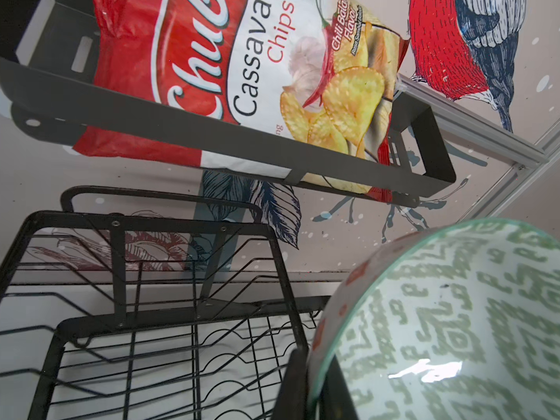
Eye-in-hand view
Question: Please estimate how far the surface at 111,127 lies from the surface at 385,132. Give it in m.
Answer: 0.235 meters

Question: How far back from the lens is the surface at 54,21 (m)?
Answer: 0.226 meters

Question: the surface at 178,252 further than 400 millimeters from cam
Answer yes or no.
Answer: Yes

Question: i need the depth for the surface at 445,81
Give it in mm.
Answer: 391 millimeters

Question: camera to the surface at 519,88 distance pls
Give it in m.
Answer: 0.416 meters

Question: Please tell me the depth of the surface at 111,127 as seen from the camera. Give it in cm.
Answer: 18.7 centimeters

